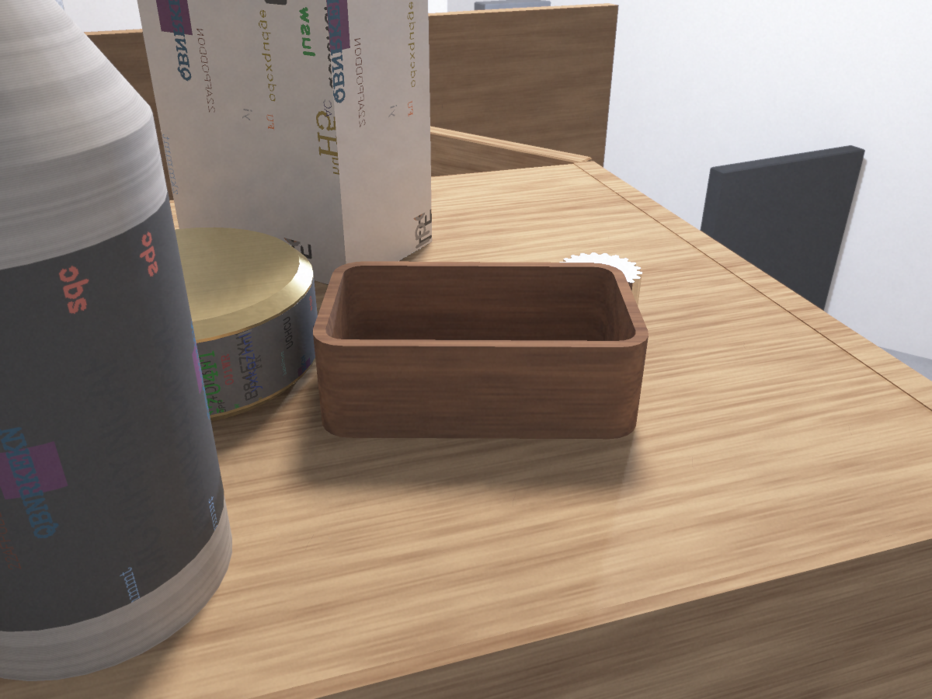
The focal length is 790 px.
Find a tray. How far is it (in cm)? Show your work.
Location: (479, 370)
Edge pixels: (314, 349), (645, 351)
Size in the image = √((645 − 314)² + (351 − 349)²) = 331 px
True size ≈ 9.5 cm
Depth = focal length × true size / size in the image = 790 × 9.5 / 331 = 22.7 cm
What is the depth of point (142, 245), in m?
0.143
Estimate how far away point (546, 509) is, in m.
0.212
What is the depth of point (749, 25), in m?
2.644
